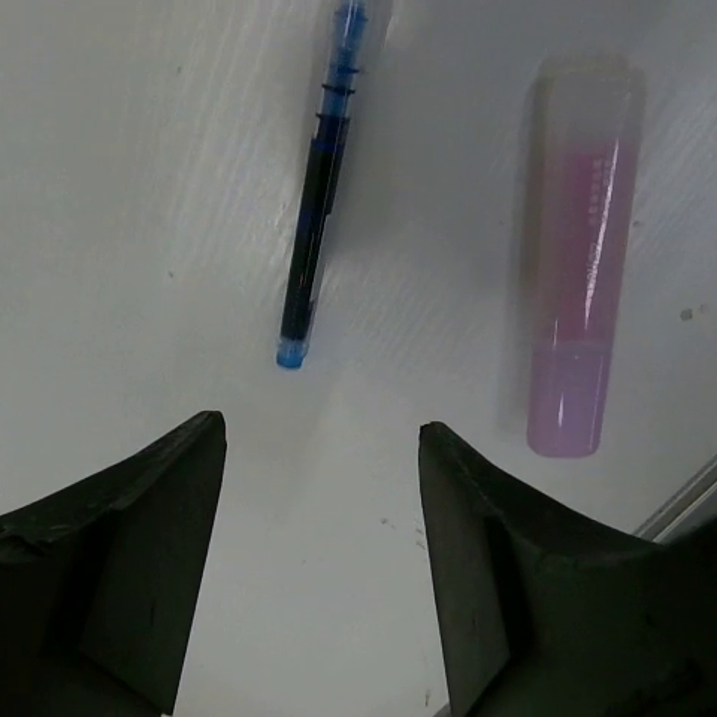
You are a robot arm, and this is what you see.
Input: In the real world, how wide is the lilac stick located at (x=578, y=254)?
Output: 29 mm
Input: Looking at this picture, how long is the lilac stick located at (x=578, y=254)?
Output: 119 mm
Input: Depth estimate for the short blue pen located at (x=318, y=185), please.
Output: 171 mm
